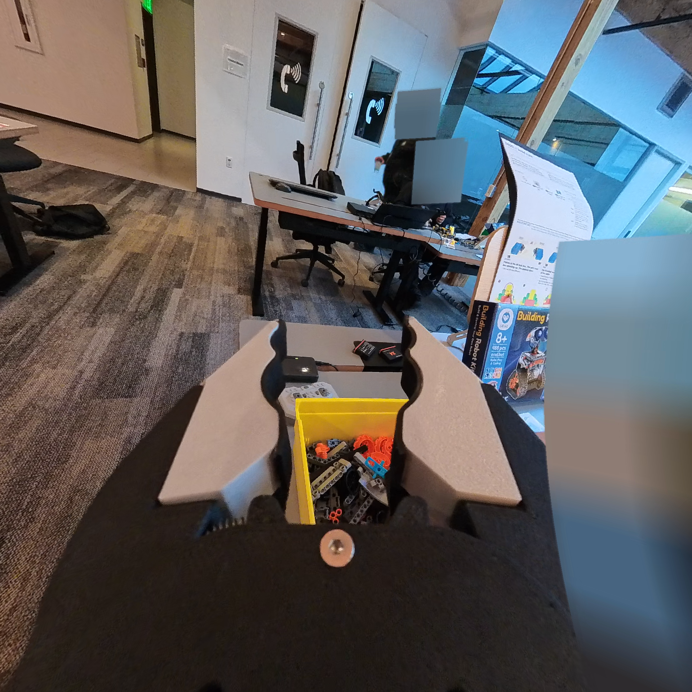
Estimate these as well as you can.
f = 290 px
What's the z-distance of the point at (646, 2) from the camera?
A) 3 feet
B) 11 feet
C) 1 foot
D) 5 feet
B)
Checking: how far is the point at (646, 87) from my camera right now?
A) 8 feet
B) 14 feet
B)
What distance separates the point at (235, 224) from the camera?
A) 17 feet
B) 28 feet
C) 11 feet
C)
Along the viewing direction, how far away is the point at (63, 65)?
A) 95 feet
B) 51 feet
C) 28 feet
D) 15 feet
D)
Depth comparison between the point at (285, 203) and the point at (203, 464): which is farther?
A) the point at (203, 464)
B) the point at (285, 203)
B)
